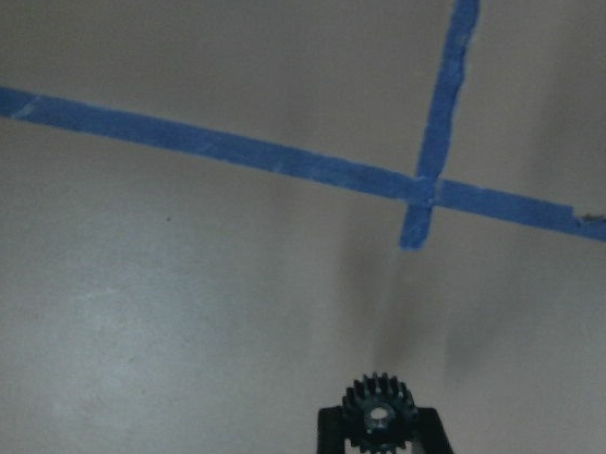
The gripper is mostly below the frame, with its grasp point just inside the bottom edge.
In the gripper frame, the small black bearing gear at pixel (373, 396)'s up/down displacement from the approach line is 1.9 cm up.
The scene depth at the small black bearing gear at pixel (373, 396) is 14.7 cm.
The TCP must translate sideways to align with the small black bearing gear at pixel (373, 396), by 0.2 cm left.
